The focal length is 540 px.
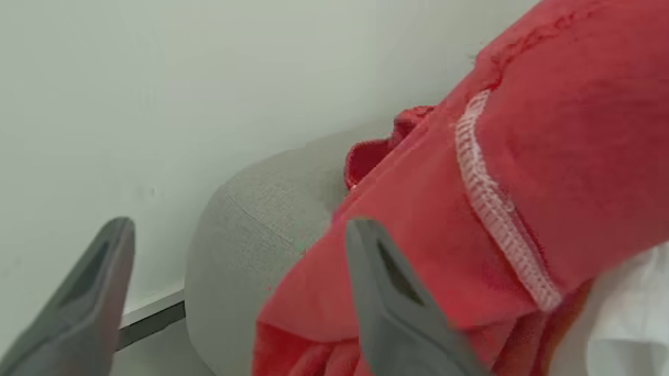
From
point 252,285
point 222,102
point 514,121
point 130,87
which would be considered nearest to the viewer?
point 514,121

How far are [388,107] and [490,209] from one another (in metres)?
0.925

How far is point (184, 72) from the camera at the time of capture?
2.216 ft

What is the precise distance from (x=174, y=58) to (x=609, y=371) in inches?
23.68

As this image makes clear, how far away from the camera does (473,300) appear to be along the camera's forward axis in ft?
0.553

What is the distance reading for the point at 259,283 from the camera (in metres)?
0.523

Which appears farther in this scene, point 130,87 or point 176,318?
point 176,318

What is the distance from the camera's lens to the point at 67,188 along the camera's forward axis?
604 mm

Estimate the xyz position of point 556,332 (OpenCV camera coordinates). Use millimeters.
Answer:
(71, 47, 183)

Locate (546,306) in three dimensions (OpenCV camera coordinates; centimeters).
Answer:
(6.2, 3.5, 16.8)

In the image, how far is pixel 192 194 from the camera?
30.28 inches

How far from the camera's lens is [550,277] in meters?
0.166

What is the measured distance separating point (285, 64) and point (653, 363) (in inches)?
27.77

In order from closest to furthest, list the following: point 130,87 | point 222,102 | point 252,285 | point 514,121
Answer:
point 514,121 → point 252,285 → point 130,87 → point 222,102

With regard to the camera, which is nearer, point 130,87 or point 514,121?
point 514,121

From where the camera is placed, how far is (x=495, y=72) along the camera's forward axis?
175mm

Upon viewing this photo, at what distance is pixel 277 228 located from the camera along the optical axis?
0.542 metres

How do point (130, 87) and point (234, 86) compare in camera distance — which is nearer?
point (130, 87)

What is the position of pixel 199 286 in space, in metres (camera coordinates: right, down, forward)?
(-0.150, 0.111, 0.579)

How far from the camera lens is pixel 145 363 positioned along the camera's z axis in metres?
0.749

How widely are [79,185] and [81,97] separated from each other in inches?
4.40

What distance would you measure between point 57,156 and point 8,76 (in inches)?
4.35

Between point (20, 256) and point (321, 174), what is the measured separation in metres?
0.379
